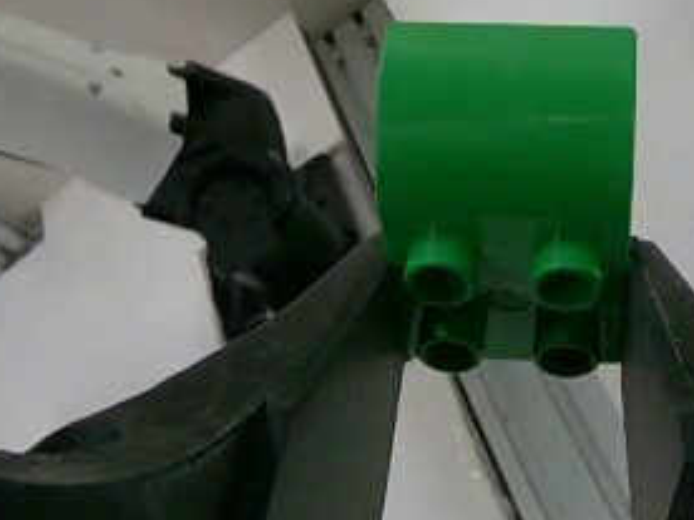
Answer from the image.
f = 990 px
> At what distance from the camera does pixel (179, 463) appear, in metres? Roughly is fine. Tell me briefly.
The camera is separated from pixel (179, 463) by 0.07 m.
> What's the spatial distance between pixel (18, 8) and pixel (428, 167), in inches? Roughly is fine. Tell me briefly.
distance from pixel (18, 8) to pixel (428, 167) is roughly 29 in
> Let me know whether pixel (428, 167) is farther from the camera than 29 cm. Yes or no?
No
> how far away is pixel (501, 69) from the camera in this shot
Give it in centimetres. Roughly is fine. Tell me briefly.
Seen from the camera, pixel (501, 69) lies at a depth of 12 cm.
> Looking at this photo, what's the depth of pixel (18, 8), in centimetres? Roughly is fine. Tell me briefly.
In camera coordinates, pixel (18, 8) has a depth of 78 cm.
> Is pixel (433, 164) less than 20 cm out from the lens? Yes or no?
Yes
